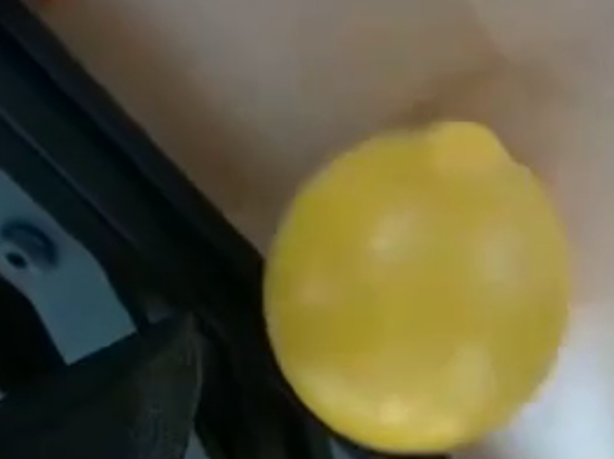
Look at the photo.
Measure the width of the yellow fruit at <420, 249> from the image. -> I'd estimate 4.2 cm.
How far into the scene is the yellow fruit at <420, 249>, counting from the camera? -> Depth: 9.3 cm.
